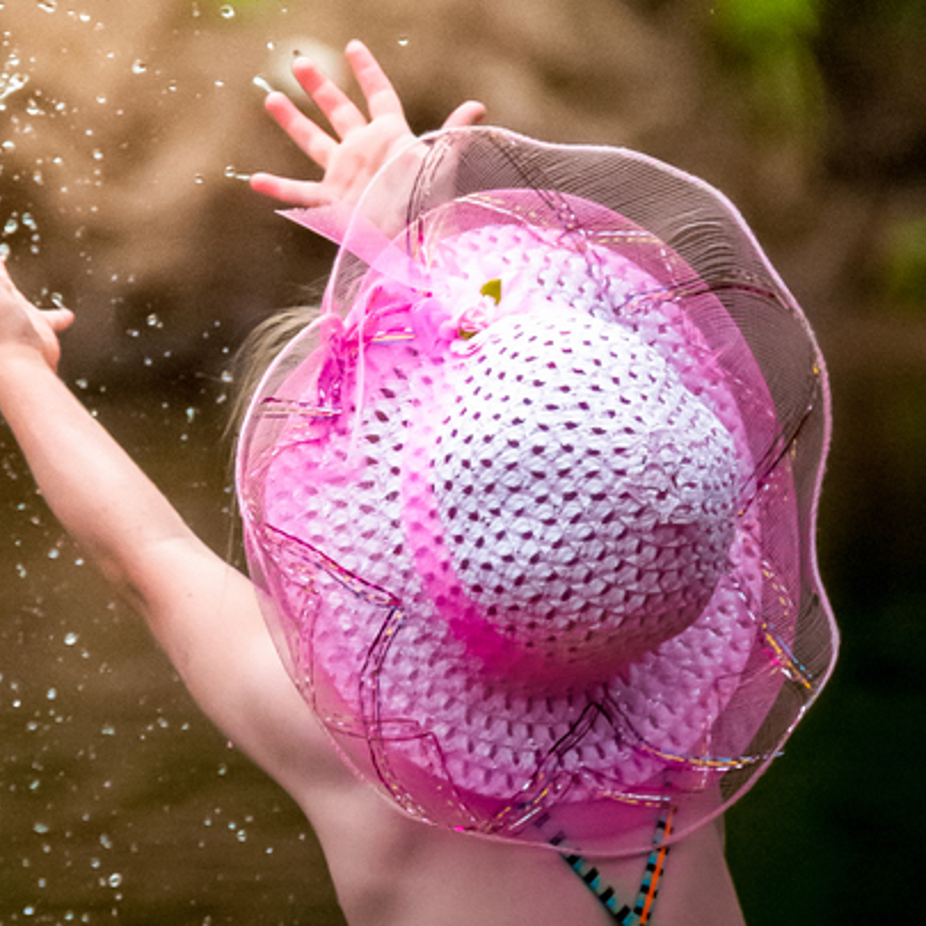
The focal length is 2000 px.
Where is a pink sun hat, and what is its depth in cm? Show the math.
Position in the image: (547, 492)
Opposite edges: (506, 136), (581, 849)
Size in pixels = √((581 - 506)² + (849 - 136)²) = 717 px
Real size ≈ 33.0 cm
Depth = focal length · real size / size in pixels = 2000 · 33.0 / 717 = 92.1 cm
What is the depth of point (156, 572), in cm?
105.7
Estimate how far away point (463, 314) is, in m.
0.920
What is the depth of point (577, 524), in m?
0.848
